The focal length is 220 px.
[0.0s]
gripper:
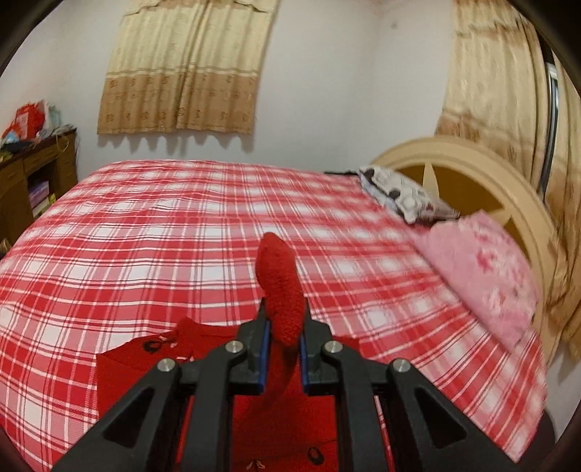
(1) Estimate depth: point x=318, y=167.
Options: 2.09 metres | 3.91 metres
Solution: 2.09 metres
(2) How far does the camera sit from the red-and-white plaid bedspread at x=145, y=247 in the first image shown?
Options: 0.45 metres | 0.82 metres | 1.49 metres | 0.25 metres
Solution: 0.45 metres
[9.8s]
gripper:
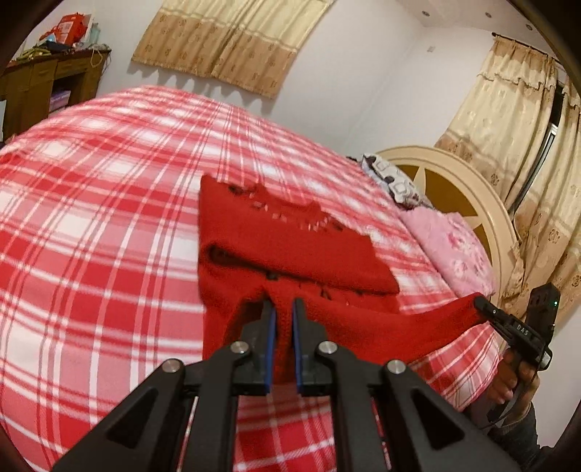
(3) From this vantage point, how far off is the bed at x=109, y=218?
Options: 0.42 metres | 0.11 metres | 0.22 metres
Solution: 0.22 metres
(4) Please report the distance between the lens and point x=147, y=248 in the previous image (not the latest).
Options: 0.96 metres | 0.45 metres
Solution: 0.45 metres
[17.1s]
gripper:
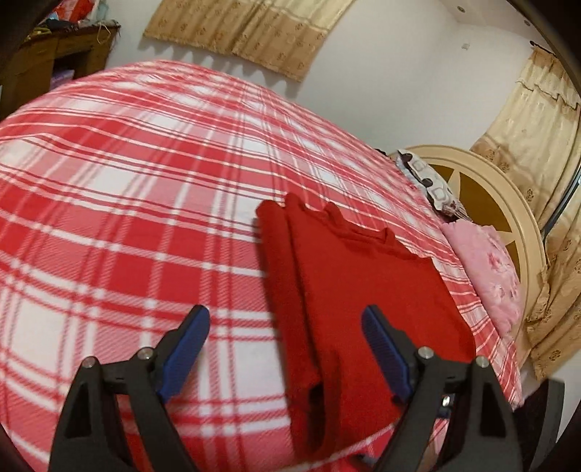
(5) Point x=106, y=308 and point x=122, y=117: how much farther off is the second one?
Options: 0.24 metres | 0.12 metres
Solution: 0.12 metres
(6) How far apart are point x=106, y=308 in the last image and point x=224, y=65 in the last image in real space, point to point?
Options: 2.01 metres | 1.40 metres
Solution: 2.01 metres
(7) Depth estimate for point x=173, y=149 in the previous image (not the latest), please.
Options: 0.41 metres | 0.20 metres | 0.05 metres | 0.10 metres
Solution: 0.41 metres
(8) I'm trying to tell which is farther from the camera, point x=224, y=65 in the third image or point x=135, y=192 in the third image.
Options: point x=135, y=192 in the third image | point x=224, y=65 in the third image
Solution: point x=224, y=65 in the third image
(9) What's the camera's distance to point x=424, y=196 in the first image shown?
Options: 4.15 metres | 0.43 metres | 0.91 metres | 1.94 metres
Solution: 0.91 metres
